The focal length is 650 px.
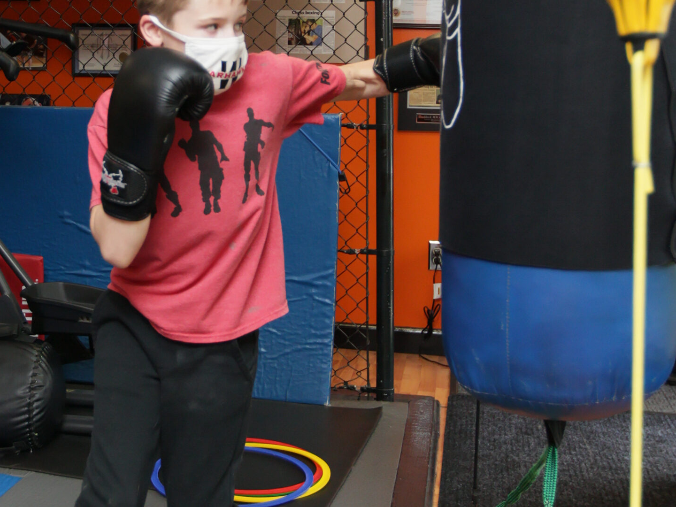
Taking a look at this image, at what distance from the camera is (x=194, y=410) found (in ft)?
3.64

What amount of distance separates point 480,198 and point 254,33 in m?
2.48

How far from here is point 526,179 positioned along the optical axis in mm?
979

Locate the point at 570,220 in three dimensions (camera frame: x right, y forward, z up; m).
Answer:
(0.34, 0.97, 0.05)

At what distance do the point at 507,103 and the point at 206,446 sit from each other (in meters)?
0.76

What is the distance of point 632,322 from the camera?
101 centimetres

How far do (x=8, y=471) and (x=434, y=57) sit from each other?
1.55 meters

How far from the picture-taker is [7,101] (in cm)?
343

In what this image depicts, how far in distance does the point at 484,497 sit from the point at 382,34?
152 cm

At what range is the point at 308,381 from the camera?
90.6 inches

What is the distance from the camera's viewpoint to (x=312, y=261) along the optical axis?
230 centimetres

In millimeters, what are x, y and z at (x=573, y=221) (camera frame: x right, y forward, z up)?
(348, 971, 48)

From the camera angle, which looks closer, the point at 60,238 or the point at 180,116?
the point at 180,116

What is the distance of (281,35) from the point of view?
3.19 metres

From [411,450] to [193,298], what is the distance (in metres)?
1.18

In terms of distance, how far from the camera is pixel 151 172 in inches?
38.0

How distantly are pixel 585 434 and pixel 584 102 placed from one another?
71.4 inches

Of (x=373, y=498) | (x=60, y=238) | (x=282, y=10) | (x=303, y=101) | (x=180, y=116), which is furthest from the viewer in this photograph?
(x=282, y=10)

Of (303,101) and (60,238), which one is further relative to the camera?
(60,238)

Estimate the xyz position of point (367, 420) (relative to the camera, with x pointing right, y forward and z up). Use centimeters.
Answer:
(10, 220, -56)

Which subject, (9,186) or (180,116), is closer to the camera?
(180,116)

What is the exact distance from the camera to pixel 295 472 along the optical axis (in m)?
1.81

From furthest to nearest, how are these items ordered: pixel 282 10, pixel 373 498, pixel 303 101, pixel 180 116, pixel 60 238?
pixel 282 10, pixel 60 238, pixel 373 498, pixel 303 101, pixel 180 116
